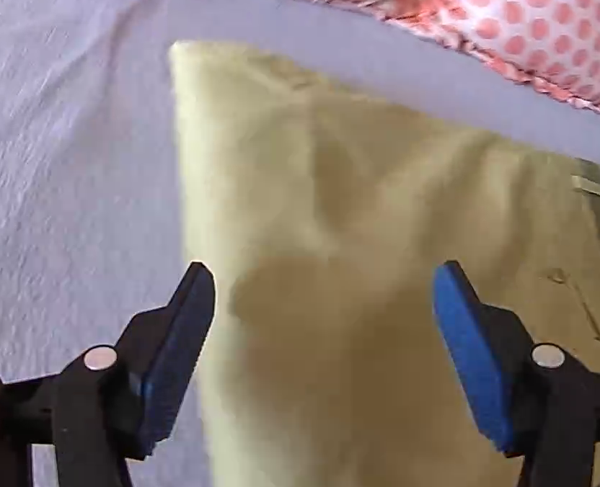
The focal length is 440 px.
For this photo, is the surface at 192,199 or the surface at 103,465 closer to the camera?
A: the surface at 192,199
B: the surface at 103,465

B

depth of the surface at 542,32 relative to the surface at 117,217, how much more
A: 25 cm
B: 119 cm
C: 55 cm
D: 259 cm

A

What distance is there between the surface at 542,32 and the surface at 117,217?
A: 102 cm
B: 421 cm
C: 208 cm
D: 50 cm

D

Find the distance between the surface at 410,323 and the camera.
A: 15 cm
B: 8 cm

A

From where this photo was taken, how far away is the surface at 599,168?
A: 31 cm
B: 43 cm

A

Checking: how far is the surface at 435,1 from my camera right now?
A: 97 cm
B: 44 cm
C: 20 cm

B

